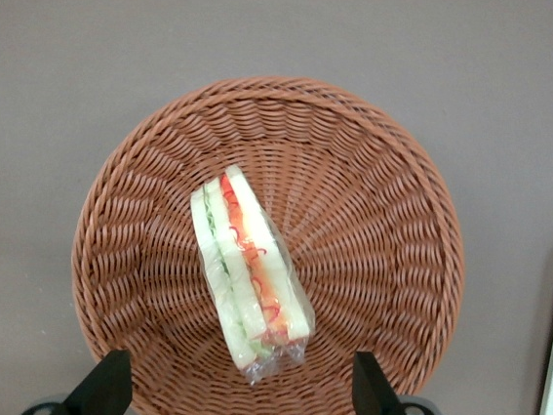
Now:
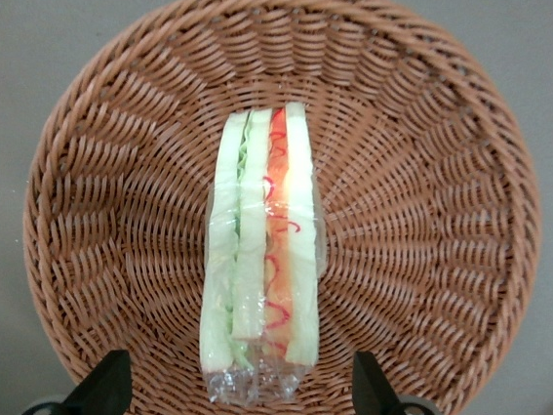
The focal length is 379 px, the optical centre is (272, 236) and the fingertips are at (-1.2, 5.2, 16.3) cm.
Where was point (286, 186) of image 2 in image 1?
[246, 227]
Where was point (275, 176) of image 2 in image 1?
[236, 223]
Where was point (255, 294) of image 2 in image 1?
[250, 305]
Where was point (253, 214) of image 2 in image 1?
[231, 255]
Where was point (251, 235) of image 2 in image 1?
[235, 269]
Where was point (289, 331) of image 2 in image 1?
[282, 319]
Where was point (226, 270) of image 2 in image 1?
[228, 299]
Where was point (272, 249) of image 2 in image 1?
[253, 272]
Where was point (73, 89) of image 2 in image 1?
[91, 195]
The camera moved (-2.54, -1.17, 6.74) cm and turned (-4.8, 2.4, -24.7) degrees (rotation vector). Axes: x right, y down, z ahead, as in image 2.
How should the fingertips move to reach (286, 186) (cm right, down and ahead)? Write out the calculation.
Match in image 1: (246, 227)
Lens distortion: small
With the camera's turn undone = (246, 227) rotated by (4.8, -2.4, 24.7) degrees = (243, 182)
Shift in x = 243 - 286 = -43 px
Pixels from centre = 243 - 272 = -29 px
Depth = (focal length * move right - pixels from centre * move ahead) / shift = (379 * (-2.54) - (-29) * 6.74) / (-43) = (-962.66 - (-195.46)) / (-43) = -767.2 / (-43) = 17.8 cm
Right of the camera = (x - centre x) * depth / focal length = (286 - 272) * 17.8 / 379 = 0.7 cm
Down from the camera = (y - centre y) * depth / focal length = (186 - 236) * 17.8 / 379 = -2.3 cm
Offset = (right, down, depth) - fingertips = (0.7, -2.3, 17.8) - (-1.2, 5.2, 16.3) = (1.9, -7.5, 1.5) cm
Between the fingers? no
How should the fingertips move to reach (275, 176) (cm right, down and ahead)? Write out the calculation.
Match in image 1: (236, 223)
Lens distortion: small
With the camera's turn undone = (236, 223) rotated by (4.8, -2.4, 24.7) degrees = (236, 174)
Shift in x = 236 - 275 = -39 px
Pixels from centre = 236 - 272 = -36 px
Depth = (focal length * move right - pixels from centre * move ahead) / shift = (379 * (-2.54) - (-36) * 6.74) / (-39) = (-962.66 - (-242.64)) / (-39) = -720.02 / (-39) = 18.5 cm
Right of the camera = (x - centre x) * depth / focal length = (275 - 272) * 18.5 / 379 = 0.1 cm
Down from the camera = (y - centre y) * depth / focal length = (176 - 236) * 18.5 / 379 = -2.9 cm
Offset = (right, down, depth) - fingertips = (0.1, -2.9, 18.5) - (-1.2, 5.2, 16.3) = (1.3, -8.1, 2.2) cm
Between the fingers? no
